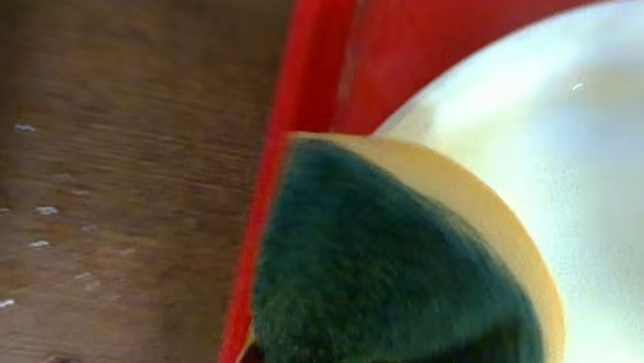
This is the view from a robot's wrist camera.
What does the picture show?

A blurry close-up of what looks like a yellow sponge with a dark green side, next to a white plate on a red tray, with a brown wooden surface on the left.

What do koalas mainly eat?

Eucalyptus leaves

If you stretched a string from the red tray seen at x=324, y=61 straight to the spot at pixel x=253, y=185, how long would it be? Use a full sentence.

A straight line from the red tray seen at x=324, y=61 to the spot at pixel x=253, y=185 would be 0.032 metres long.

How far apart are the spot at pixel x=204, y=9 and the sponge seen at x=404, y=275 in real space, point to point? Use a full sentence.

The Euclidean distance from the spot at pixel x=204, y=9 to the sponge seen at x=404, y=275 measures 0.072 metres.

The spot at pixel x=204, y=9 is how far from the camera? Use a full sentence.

The scene depth at the spot at pixel x=204, y=9 is 0.123 metres.

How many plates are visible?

One plate

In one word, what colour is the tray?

Red

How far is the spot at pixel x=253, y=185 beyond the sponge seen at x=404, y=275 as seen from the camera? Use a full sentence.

Behind the sponge seen at x=404, y=275, at a greater camera distance, sits the spot at pixel x=253, y=185, by 0.034 metres.

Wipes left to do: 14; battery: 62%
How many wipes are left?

14 wipes

